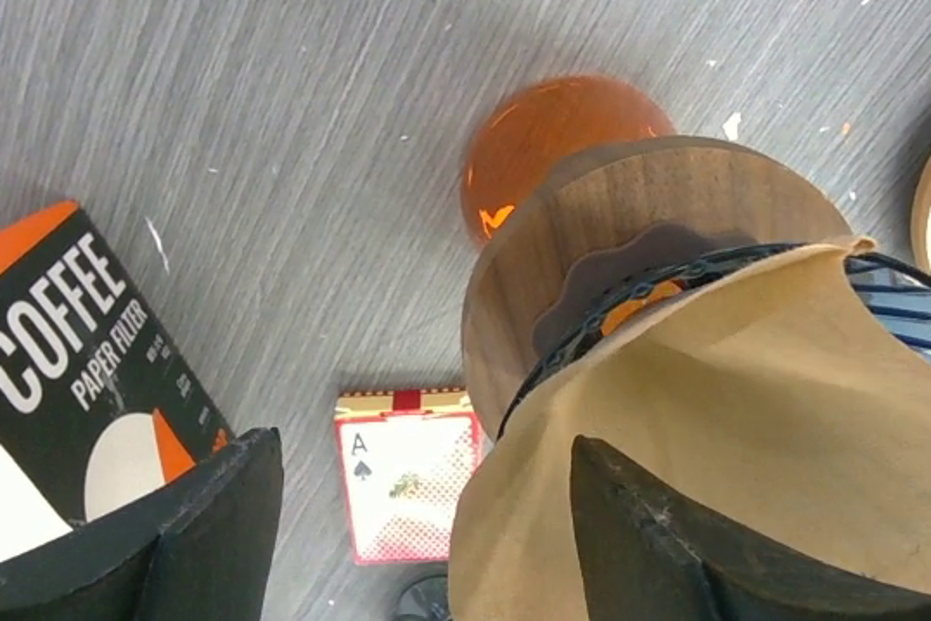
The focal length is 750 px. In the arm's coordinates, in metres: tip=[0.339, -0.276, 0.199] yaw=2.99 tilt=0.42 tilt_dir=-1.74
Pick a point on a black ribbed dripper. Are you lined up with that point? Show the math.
Black ribbed dripper: pixel (914, 289)
Going straight down, the gripper lands at: (425, 204)
Offset right in the image ≈ 0.086 m
Offset up in the image ≈ 0.035 m, after correcting for the viewing angle (in raw pixels, the point is below the landing spot)
Image right, in the arm's axes = (cos(yaw), sin(yaw)) = (cos(2.99), sin(2.99)) = (-0.989, 0.151)
Image up, in the arm's axes = (-sin(yaw), cos(yaw)) = (-0.151, -0.989)
Move = offset right × image right + offset up × image up = 0.086 × (-0.989, 0.151) + 0.035 × (-0.151, -0.989) = (-0.090, -0.022) m
Goal = tip + move = (0.339, -0.276) + (-0.090, -0.022) = (0.249, -0.298) m
Distance to move = √((-0.090)² + (-0.022)²) = 0.093 m
Lined up (within 0.02 m)? 0.093 ≥ 0.02, so no
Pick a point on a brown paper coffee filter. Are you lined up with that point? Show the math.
Brown paper coffee filter: pixel (774, 436)
Going straight down, the gripper lands at: (425, 204)
Offset right in the image ≈ 0.074 m
Offset up in the image ≈ -0.004 m
Image right, in the arm's axes = (cos(yaw), sin(yaw)) = (cos(2.99), sin(2.99)) = (-0.989, 0.151)
Image up, in the arm's axes = (-sin(yaw), cos(yaw)) = (-0.151, -0.989)
Move = offset right × image right + offset up × image up = 0.074 × (-0.989, 0.151) + (-0.004) × (-0.151, -0.989) = (-0.073, 0.015) m
Goal = tip + move = (0.339, -0.276) + (-0.073, 0.015) = (0.266, -0.261) m
Distance to move = √((-0.073)² + 0.015²) = 0.075 m
Lined up (within 0.02 m)? 0.075 ≥ 0.02, so no
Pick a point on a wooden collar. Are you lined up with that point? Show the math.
Wooden collar: pixel (622, 211)
Going straight down, the gripper lands at: (425, 204)
Offset right in the image ≈ 0.046 m
Offset up in the image ≈ 0.035 m
Image right, in the arm's axes = (cos(yaw), sin(yaw)) = (cos(2.99), sin(2.99)) = (-0.989, 0.151)
Image up, in the arm's axes = (-sin(yaw), cos(yaw)) = (-0.151, -0.989)
Move = offset right × image right + offset up × image up = 0.046 × (-0.989, 0.151) + 0.035 × (-0.151, -0.989) = (-0.051, -0.028) m
Goal = tip + move = (0.339, -0.276) + (-0.051, -0.028) = (0.288, -0.304) m
Distance to move = √((-0.051)² + (-0.028)²) = 0.058 m
Lined up (within 0.02 m)? 0.058 ≥ 0.02, so no
